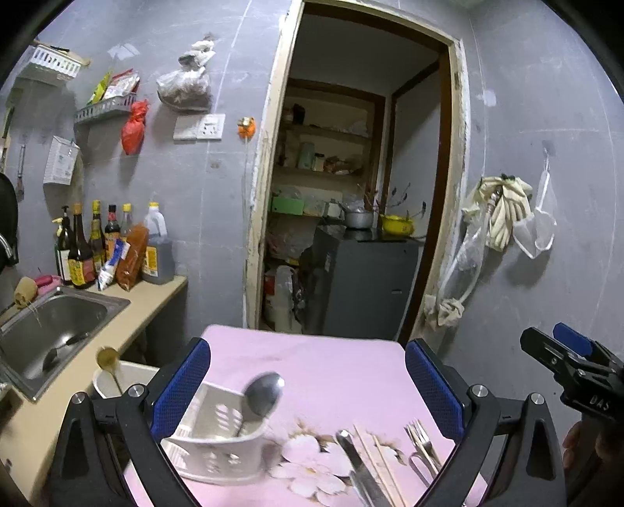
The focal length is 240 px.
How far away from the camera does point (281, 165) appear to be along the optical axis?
6.065 ft

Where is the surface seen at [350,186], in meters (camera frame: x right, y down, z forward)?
(0.375, -0.755, 2.017)

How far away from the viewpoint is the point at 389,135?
1.671 metres

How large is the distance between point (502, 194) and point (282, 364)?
0.821 m

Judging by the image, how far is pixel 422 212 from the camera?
126.1 centimetres

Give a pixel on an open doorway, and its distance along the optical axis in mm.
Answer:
[351, 195], 2041 mm

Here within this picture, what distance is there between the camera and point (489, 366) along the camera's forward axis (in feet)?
2.062

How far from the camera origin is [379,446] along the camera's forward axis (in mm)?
272

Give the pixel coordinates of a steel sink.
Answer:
[50, 332]

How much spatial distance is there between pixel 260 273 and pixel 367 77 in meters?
1.999

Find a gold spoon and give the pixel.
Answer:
(109,362)

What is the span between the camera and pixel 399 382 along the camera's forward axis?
0.419 metres

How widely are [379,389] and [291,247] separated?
1.685 metres

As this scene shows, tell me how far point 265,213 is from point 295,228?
1249 millimetres

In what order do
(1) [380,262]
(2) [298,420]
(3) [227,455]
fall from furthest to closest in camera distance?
(1) [380,262], (2) [298,420], (3) [227,455]

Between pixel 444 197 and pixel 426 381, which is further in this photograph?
pixel 444 197

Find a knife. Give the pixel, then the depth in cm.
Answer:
[357,463], 24.1 cm

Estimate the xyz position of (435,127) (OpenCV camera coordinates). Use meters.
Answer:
(0.736, -0.837, 1.069)

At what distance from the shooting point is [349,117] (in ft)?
5.949

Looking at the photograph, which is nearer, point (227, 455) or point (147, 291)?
point (227, 455)

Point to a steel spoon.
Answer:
(263, 394)

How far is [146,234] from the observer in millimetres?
595

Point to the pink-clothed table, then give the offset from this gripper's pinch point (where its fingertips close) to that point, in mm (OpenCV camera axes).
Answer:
(332,371), offset (46, 156, 304)
